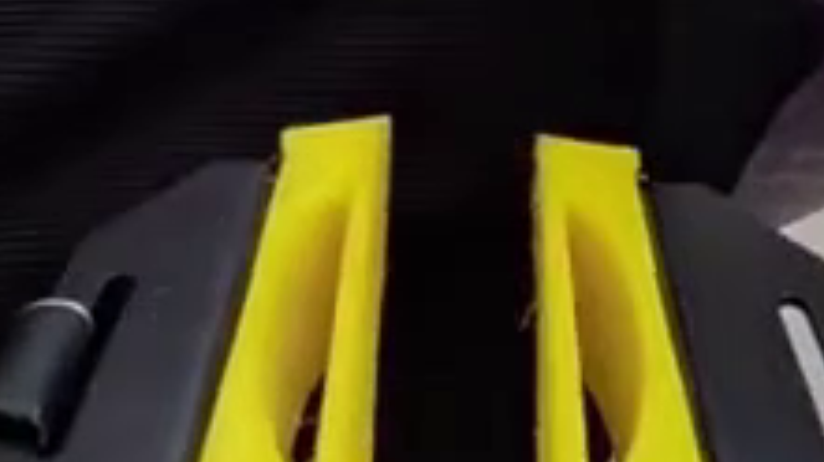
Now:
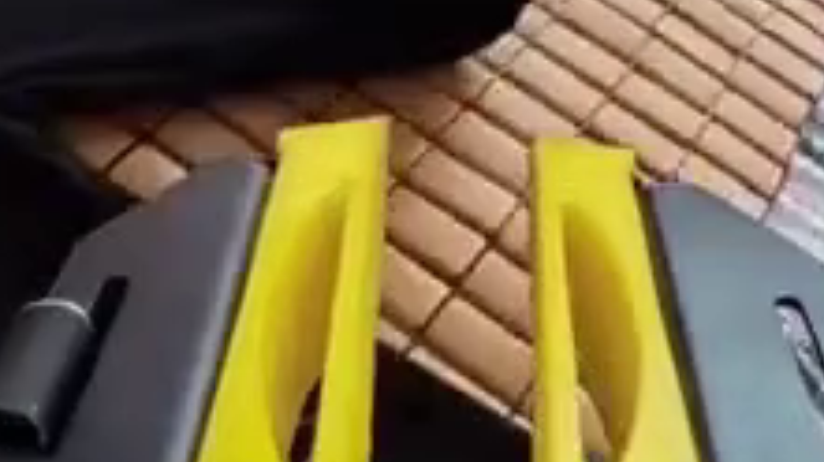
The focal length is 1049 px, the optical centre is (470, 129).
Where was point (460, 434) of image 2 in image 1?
out of view
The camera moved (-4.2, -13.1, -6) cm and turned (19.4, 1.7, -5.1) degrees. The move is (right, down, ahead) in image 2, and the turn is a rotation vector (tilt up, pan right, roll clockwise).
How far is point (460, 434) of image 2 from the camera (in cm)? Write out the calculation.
Same point in image 1: out of view, so can't triangulate
Depth ≈ 31.0 cm
